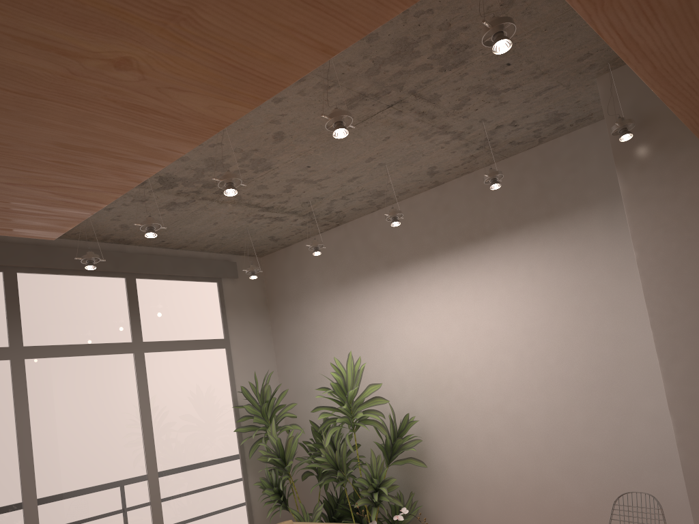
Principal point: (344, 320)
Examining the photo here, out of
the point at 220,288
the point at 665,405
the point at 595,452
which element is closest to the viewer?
the point at 665,405

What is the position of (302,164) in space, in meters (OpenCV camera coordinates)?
(-0.31, -1.11, 4.28)

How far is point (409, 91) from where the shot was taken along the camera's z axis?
11.4 ft

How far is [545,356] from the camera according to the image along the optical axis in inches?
182

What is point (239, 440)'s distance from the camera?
6.01m

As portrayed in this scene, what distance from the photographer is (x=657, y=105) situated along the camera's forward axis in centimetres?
344

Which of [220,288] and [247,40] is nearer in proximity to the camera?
[247,40]

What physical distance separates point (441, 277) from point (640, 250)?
1928 millimetres

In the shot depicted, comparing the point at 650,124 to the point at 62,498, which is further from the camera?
the point at 62,498

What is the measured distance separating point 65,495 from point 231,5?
4.38 meters

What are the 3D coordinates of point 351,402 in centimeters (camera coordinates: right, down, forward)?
(6, 69, 501)

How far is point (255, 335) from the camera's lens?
6462 millimetres

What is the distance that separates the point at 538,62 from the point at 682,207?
1138 mm

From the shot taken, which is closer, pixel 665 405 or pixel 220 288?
pixel 665 405

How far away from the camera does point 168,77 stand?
1.57 m

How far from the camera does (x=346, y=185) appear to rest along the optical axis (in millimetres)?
4852

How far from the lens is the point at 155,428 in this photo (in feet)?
17.6

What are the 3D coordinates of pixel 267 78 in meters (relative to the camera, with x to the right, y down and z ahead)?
(-0.21, -0.66, 1.64)

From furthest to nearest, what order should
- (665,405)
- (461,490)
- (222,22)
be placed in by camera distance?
(461,490) > (665,405) > (222,22)

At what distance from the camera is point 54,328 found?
4.88m

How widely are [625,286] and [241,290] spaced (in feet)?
12.4

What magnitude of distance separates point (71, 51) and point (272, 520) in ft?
17.8

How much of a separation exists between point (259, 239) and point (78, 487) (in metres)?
2.77
